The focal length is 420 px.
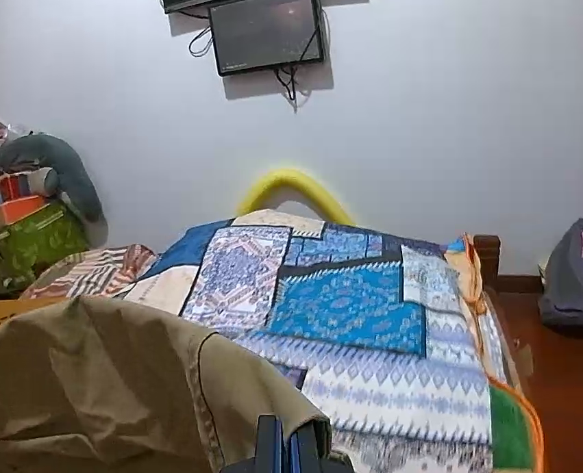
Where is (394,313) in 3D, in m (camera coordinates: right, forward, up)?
(0.146, 0.576, -0.104)

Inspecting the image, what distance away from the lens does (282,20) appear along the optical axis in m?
1.39

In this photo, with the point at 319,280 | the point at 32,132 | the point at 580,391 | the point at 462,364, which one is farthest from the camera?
the point at 32,132

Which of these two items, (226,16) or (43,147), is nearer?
(226,16)

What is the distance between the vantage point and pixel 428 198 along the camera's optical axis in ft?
5.21

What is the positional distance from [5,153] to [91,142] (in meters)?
0.45

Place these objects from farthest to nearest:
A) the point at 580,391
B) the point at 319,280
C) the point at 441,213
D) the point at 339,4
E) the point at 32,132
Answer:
the point at 32,132, the point at 441,213, the point at 339,4, the point at 580,391, the point at 319,280

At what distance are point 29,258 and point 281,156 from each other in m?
1.12

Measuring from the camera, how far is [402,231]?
1656 mm

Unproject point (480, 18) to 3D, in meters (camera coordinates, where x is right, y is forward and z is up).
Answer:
(0.677, 1.299, 0.835)

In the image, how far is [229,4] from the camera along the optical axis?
1397 mm

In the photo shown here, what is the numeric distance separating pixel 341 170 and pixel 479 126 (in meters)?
0.56

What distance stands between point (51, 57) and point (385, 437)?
2.06 metres

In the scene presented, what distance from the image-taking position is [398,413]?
0.42m

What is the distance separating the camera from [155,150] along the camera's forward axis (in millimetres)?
1733

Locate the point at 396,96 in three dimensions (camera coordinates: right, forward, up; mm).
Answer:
(381, 1480, 529)

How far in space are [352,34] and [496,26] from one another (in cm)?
53.4

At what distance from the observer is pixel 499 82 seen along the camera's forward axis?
53.89 inches

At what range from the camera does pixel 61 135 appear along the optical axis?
1.79 meters

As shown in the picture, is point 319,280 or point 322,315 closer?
point 322,315

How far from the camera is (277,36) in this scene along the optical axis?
141.1 centimetres

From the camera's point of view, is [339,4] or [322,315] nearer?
[322,315]

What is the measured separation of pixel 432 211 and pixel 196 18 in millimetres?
1194
